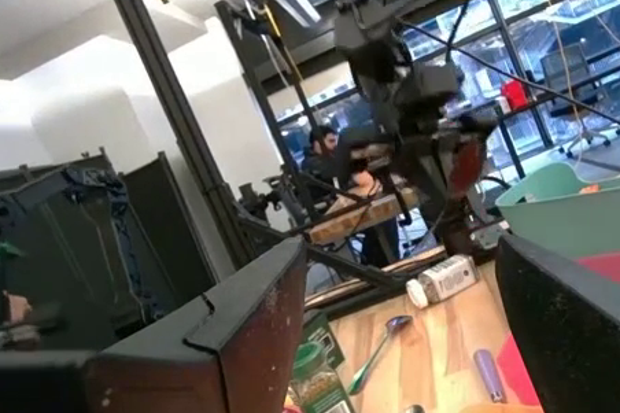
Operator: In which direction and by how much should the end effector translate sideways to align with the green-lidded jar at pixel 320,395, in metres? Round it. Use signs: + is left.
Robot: 0.06
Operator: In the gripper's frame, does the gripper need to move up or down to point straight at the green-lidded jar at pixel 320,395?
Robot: down
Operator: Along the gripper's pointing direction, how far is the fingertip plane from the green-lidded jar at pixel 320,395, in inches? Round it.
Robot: 9
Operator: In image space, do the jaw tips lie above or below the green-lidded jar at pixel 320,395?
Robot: above
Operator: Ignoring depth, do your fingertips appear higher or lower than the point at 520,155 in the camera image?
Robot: lower
